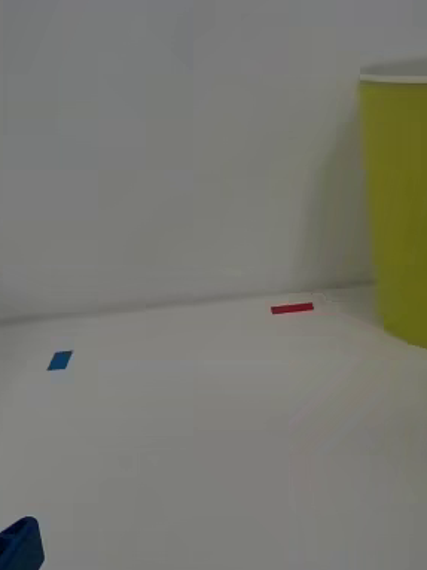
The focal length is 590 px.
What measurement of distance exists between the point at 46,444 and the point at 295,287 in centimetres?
32.9

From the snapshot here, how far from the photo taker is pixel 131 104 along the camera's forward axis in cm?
60.2

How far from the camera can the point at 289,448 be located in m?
0.423

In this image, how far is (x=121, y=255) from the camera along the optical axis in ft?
2.191

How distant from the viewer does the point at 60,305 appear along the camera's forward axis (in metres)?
0.698

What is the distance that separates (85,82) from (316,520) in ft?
1.497

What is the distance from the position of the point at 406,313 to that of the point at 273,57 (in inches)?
10.70

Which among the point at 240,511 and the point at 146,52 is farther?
the point at 146,52

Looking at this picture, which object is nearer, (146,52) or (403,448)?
(403,448)

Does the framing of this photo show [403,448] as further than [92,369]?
No

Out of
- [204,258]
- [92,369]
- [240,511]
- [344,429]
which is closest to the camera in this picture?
[240,511]

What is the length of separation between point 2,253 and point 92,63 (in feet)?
0.748

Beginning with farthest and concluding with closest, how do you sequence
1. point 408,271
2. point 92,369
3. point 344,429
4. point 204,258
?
point 204,258
point 92,369
point 408,271
point 344,429

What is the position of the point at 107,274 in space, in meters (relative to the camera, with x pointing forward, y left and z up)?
(0.678, 0.118, 0.010)

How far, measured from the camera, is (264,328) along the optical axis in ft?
1.995

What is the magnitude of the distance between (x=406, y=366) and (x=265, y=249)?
22.2cm

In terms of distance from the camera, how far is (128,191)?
638mm

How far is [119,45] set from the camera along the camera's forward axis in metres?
0.581

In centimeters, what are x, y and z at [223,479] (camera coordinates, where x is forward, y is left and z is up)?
(40.2, -0.7, -13.8)

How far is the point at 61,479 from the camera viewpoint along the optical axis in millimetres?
431

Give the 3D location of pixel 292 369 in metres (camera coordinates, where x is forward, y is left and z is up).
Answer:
(0.525, -0.072, -0.078)

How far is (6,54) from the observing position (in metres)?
0.588

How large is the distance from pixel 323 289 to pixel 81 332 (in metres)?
0.278
